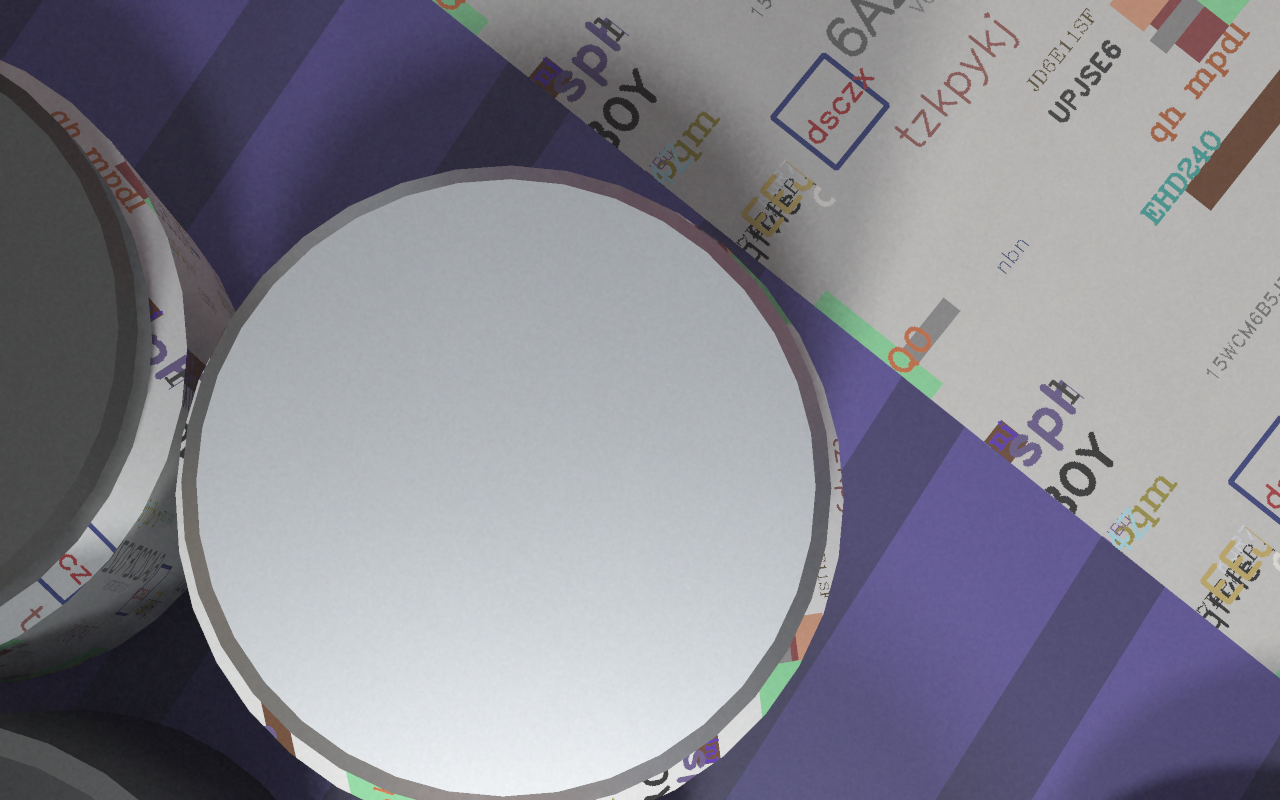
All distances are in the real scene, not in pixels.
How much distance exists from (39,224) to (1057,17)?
0.181 m

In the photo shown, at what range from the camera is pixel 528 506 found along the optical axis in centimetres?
30.7

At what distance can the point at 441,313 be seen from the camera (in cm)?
30.9

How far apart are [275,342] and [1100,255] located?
16.5 centimetres

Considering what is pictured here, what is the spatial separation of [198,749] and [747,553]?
0.410 feet

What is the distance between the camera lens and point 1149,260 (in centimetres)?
42.6

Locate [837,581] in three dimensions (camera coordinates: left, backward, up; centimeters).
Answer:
(-3.1, -41.9, -2.8)

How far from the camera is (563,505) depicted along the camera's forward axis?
307 mm

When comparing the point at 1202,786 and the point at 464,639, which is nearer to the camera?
the point at 464,639

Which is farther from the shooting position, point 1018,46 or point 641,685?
point 1018,46

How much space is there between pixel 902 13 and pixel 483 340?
145 millimetres

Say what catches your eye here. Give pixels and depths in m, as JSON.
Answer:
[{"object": "jar", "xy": [509, 494], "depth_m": 0.307}]

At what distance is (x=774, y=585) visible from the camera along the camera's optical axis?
0.307 metres

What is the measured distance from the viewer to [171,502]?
355 millimetres

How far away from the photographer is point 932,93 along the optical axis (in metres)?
0.428

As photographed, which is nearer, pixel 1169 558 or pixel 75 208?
pixel 75 208

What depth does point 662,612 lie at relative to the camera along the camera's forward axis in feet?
1.005

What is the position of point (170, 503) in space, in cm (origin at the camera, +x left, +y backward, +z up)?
(6.2, -35.5, -1.4)
